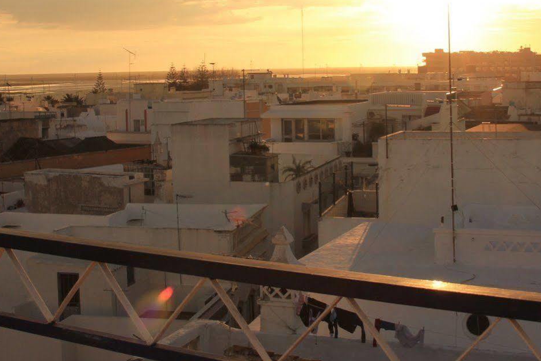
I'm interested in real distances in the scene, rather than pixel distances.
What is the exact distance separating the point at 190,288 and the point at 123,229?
2.09m

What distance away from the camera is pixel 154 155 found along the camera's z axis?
31.5 metres

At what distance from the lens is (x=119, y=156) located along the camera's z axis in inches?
1250

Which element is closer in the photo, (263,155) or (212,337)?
(212,337)

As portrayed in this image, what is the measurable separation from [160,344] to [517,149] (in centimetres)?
1243

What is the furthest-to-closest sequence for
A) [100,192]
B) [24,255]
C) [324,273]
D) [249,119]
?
[249,119] → [100,192] → [24,255] → [324,273]

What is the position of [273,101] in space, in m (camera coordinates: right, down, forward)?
(0.21, -4.38, 41.26)

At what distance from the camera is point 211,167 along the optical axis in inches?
816

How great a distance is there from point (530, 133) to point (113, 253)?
1329 centimetres

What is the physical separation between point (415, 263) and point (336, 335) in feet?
9.88

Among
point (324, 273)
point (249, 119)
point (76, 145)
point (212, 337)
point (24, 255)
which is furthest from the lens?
point (76, 145)

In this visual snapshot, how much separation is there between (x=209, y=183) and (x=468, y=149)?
8714 mm

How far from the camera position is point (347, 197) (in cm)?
1853

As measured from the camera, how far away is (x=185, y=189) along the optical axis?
21.1 m

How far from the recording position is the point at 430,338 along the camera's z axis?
9.94m

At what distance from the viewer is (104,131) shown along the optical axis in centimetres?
4175

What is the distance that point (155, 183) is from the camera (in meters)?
23.0

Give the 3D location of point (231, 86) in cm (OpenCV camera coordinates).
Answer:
(-284, -688, 5451)

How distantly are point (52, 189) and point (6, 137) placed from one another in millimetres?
16961

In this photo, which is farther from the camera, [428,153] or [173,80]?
[173,80]

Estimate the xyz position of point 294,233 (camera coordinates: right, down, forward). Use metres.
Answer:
(0.68, 1.47, 21.18)

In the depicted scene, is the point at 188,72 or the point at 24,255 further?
the point at 188,72

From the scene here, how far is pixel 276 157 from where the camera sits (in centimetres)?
2083
